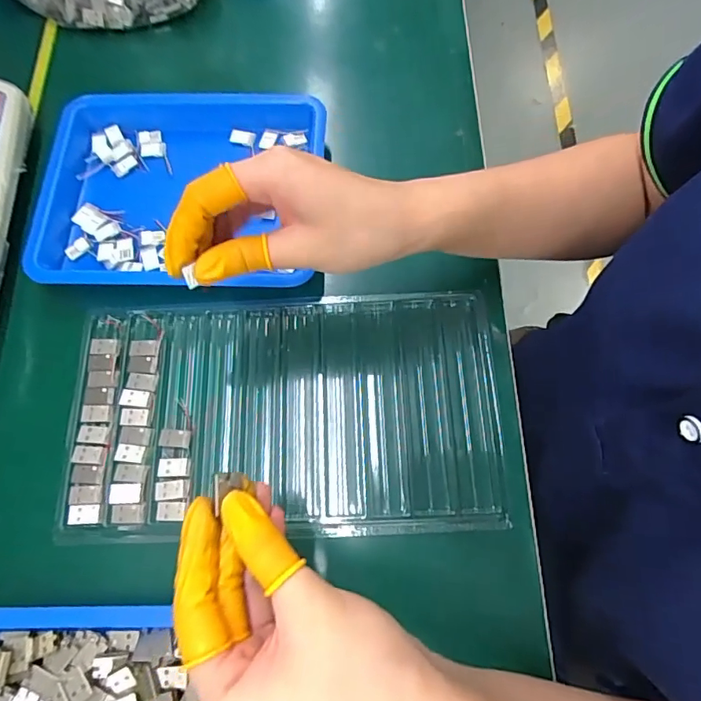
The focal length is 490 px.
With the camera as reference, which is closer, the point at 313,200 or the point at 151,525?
the point at 313,200

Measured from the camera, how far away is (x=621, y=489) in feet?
0.74

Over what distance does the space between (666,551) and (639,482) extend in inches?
1.12

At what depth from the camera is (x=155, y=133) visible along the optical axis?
41.5cm

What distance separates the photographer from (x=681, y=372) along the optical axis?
0.20 metres

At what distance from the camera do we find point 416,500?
316 mm

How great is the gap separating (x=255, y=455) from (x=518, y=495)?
6.91 inches

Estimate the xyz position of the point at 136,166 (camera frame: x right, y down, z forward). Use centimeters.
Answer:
(-17.9, -15.4, 40.8)

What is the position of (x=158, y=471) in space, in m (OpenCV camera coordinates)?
(-0.127, 0.080, 0.322)

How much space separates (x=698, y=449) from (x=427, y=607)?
195mm

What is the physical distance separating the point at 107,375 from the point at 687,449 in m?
0.34

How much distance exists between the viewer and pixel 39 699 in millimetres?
272

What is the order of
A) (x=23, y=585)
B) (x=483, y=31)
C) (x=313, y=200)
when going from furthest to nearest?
(x=483, y=31), (x=23, y=585), (x=313, y=200)

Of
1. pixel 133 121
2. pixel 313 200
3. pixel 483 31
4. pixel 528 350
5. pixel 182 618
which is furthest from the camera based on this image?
pixel 483 31

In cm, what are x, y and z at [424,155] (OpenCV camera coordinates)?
(6.4, -16.9, 42.2)

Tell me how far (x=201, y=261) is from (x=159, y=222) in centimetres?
16.9

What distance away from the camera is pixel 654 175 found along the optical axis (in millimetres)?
301

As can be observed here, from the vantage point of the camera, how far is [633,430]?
21.9 centimetres

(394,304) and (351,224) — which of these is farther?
(394,304)

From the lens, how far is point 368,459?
33.5 cm

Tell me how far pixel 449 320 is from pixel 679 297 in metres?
0.17

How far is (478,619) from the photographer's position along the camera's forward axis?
303 millimetres

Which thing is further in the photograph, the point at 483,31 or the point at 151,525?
the point at 483,31
